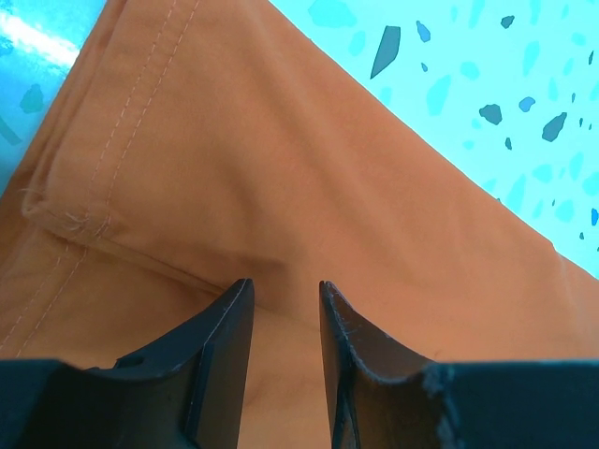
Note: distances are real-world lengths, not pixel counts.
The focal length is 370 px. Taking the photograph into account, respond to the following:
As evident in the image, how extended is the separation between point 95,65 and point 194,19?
3.7 centimetres

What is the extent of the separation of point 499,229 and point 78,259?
22.5 centimetres

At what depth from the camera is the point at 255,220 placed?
6.15 inches

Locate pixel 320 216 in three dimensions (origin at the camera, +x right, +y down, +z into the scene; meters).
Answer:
(0.007, -0.005, 0.172)

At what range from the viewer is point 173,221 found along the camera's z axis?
0.137 metres

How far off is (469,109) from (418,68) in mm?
41

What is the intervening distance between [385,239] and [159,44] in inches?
5.24

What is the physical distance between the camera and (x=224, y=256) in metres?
0.152

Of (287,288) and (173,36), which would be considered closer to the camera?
(173,36)

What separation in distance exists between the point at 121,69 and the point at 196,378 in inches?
4.17

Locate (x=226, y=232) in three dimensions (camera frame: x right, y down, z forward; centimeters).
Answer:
(-3.2, 0.2, 15.0)

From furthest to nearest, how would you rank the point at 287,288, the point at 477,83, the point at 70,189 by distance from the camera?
1. the point at 477,83
2. the point at 287,288
3. the point at 70,189

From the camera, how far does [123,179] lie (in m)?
0.125

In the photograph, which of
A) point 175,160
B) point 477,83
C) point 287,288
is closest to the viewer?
point 175,160

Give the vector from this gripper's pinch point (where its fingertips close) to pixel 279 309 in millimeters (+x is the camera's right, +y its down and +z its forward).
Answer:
(-4, 14, 24)

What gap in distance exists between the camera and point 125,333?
5.57 inches

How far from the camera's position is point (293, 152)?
0.521ft

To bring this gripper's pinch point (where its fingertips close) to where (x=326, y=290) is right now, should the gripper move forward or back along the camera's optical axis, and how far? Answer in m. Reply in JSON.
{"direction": "back", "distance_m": 0.019}

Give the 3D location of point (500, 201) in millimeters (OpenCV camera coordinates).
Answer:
(119, -16, 222)

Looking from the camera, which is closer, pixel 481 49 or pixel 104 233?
pixel 104 233

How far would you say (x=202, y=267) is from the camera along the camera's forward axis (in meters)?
0.148

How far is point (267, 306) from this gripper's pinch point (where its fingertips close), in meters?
0.026

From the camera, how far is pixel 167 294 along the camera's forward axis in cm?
14.6

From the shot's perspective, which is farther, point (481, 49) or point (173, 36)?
point (481, 49)

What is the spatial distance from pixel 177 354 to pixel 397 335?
0.161 metres

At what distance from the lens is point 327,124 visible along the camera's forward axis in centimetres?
16.2

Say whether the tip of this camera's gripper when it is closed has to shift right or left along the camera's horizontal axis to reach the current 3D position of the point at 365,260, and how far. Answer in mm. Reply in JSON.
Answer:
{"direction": "right", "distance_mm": 39}
